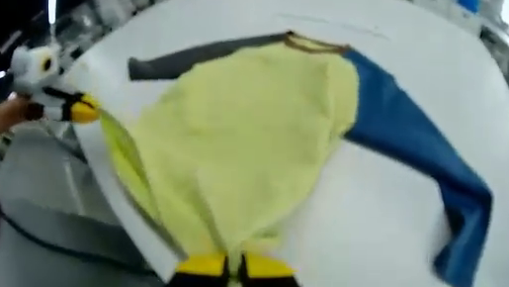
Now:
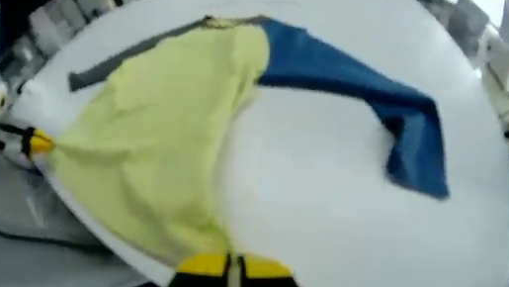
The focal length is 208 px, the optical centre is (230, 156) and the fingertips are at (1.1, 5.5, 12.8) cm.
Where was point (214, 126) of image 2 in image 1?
[298, 174]
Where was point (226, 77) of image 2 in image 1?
[315, 117]
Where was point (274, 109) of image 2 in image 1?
[352, 171]
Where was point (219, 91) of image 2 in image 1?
[306, 132]
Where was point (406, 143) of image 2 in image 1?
[458, 241]
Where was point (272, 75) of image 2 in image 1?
[359, 131]
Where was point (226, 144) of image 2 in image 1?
[305, 201]
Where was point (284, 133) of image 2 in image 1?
[359, 205]
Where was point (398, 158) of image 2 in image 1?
[446, 255]
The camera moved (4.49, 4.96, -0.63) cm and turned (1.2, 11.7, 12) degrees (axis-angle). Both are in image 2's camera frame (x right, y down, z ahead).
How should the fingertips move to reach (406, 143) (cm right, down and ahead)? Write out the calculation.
Match in image 1: (458, 241)
Lens distortion: too large to triangulate
Depth ≈ 14.1 cm
Right of the camera ≈ 16.3 cm
Down from the camera ≈ -1.1 cm
Offset = (right, down, depth) - fingertips = (16.3, -1.1, 14.1) - (1.1, 5.5, 12.8) = (15.2, -6.6, 1.3) cm
Between the fingers? no
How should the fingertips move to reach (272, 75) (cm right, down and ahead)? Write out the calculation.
Match in image 1: (359, 131)
Lens distortion: large, but it mostly cancels out here
Corrected for the turn = (359, 131) rotated by (-1.2, -11.7, -12) degrees = (300, 118)
Disparity in y = 118 - 75 = 43 px
Pixels from centre = 118 - 156 = -38 px
Depth = (focal length × move down - pixels from centre × move ahead) / disparity = (208 × 4.96 - (-38) × (-0.63)) / 43 = (1031.68 - 23.94) / 43 = 1007.74 / 43 = 23.4 cm
Right of the camera ≈ 5.0 cm
Down from the camera ≈ -9.7 cm
Offset = (right, down, depth) - fingertips = (5.0, -9.7, 23.4) - (1.1, 5.5, 12.8) = (3.9, -15.2, 10.6) cm
Between the fingers? no
